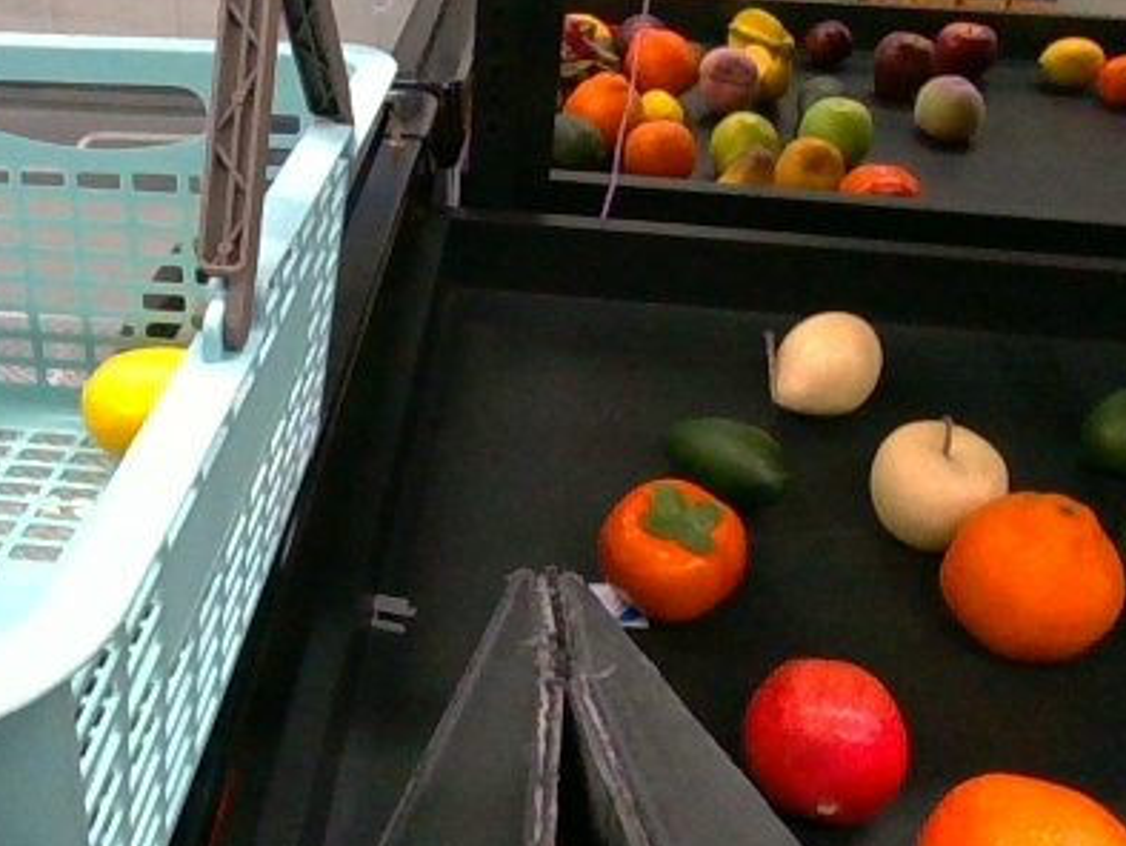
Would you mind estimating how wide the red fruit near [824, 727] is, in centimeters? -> About 7.6 centimeters
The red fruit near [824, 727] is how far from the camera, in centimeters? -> About 54.1 centimeters
